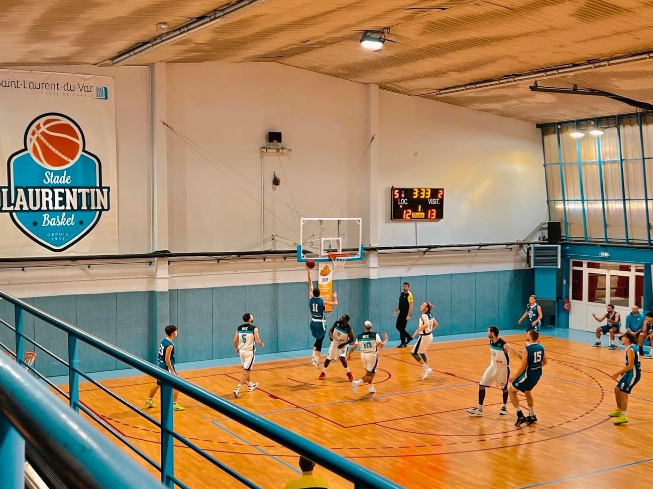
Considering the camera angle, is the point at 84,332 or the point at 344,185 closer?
the point at 84,332

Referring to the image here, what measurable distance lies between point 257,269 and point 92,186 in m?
5.29

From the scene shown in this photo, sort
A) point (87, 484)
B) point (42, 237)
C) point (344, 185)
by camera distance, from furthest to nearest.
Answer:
point (344, 185) → point (42, 237) → point (87, 484)

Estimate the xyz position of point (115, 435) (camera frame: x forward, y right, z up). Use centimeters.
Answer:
(348, -96, -87)

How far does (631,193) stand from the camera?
1035 inches

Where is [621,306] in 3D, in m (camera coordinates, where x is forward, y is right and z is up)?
(26.54, 10.27, -2.15)

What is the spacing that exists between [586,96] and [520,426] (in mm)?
12446

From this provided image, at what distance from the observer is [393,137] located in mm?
24712

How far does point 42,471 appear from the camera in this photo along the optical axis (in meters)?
4.42

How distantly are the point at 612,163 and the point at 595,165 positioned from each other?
679 millimetres

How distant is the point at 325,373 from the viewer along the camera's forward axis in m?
19.4

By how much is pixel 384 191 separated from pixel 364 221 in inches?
50.0

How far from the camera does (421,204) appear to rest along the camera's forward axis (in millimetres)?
25182

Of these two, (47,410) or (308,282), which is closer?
(47,410)

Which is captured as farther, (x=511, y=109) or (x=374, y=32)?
(x=511, y=109)

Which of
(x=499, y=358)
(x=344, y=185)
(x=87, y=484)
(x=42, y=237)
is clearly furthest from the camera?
(x=344, y=185)

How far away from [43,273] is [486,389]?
37.0 ft

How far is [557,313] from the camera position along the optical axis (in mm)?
28317

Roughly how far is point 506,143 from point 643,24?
39.7 feet

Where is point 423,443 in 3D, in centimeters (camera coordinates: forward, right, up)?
(1392, 178, -363)

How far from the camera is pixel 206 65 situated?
2114cm

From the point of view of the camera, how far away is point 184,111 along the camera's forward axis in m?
20.8

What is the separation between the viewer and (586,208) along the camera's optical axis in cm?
2785
